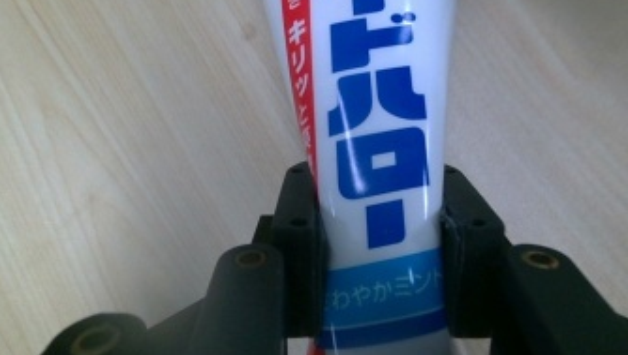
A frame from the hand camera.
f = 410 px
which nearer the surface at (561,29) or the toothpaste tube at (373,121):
the toothpaste tube at (373,121)
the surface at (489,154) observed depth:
5.1 in
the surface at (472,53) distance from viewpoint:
5.2 in
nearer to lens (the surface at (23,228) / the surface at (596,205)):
the surface at (596,205)
